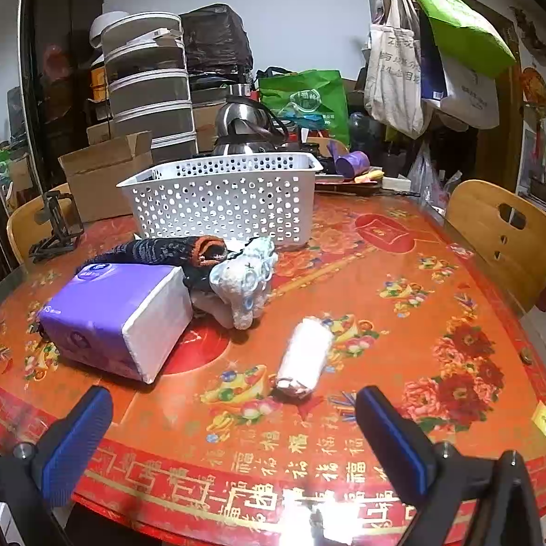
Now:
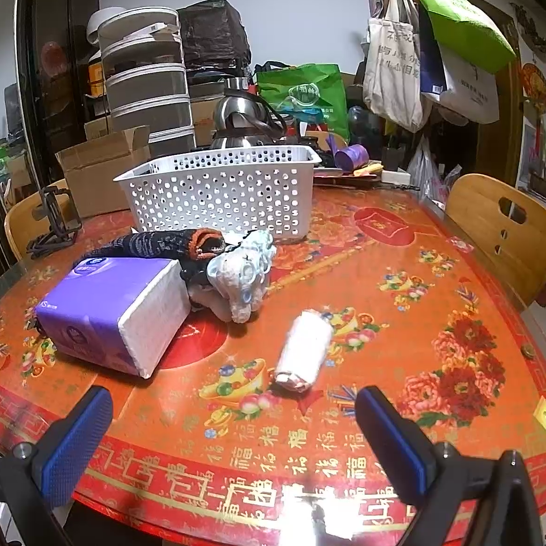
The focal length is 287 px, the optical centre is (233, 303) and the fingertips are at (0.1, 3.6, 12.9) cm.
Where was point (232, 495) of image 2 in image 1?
[233, 499]
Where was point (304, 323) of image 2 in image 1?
[305, 330]
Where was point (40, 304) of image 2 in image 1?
[44, 309]
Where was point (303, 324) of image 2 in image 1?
[303, 331]
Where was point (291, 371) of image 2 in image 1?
[292, 377]
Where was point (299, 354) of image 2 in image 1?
[300, 360]
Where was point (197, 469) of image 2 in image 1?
[199, 473]
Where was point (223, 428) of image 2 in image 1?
[225, 433]
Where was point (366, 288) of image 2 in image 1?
[366, 295]
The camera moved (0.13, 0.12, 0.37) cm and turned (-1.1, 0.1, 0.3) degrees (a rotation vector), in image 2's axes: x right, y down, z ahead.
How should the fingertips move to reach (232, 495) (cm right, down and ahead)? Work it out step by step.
Same point in image 1: (233, 499)
Lens distortion: too large to triangulate
Depth: about 15.9 cm
Right of the camera: about -0.1 cm
Down from the camera: about 12.7 cm
From the fingertips = (right, down, depth) - fingertips = (-0.1, 12.7, 15.9) - (0.1, 3.6, 12.9) = (-0.2, 9.1, 3.0) cm
Between the fingers? no
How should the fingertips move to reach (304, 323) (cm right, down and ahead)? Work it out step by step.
Same point in image 1: (305, 330)
Lens distortion: small
Without the rotation = (305, 330) rotated by (1.1, -0.1, -0.3) degrees = (304, 324)
Disparity in y = 324 - 323 = 1 px, too small to triangulate
Depth: about 23.8 cm
Right of the camera = (x - centre x) * depth / focal length = (304 - 233) * 23.8 / 287 = 5.9 cm
Down from the camera = (y - centre y) * depth / focal length = (323 - 303) * 23.8 / 287 = 1.7 cm
From the fingertips = (right, down, depth) - fingertips = (5.9, 1.7, 23.8) - (0.1, 3.6, 12.9) = (5.8, -1.9, 10.9) cm
Between the fingers? no
